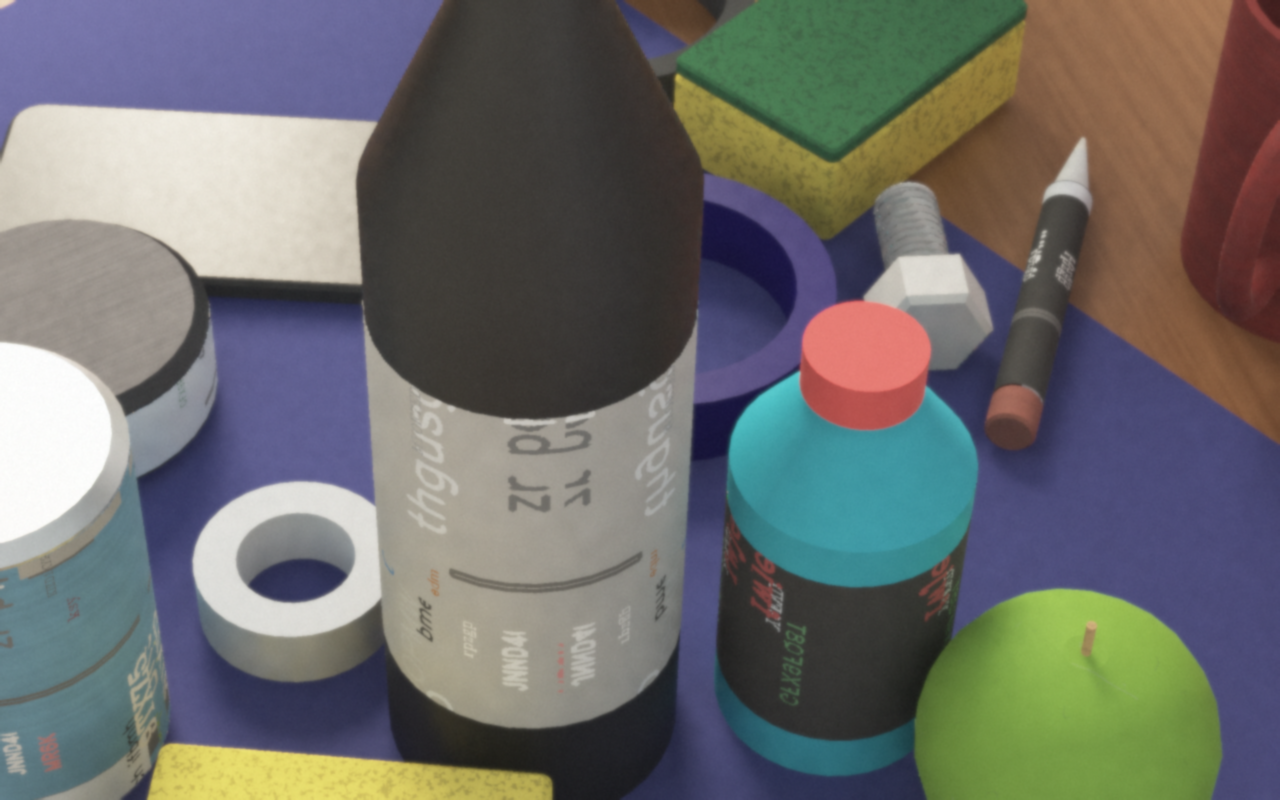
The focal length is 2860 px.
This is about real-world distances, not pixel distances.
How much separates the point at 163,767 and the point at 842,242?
296 millimetres

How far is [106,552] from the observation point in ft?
2.196

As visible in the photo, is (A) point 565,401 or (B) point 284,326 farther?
(B) point 284,326

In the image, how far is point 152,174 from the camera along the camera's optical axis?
2.908 feet

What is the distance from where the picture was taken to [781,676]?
0.720 meters

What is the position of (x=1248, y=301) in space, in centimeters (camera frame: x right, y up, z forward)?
(17.4, 2.8, 81.7)

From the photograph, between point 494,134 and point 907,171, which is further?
point 907,171

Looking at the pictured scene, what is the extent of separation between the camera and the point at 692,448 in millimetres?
815

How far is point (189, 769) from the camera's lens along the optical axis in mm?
692

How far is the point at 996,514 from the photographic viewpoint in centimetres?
80.8

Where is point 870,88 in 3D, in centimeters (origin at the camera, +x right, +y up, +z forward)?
(7.1, 9.5, 87.7)

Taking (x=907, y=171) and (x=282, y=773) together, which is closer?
(x=282, y=773)

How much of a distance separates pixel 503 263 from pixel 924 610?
16.8cm

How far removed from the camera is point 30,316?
0.804 metres

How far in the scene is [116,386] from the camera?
78.6 centimetres

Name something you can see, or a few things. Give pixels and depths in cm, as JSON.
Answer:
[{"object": "marker", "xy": [1041, 308], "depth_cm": 84.5}]

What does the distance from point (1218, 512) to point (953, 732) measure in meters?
0.158

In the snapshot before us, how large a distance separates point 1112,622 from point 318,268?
0.932ft
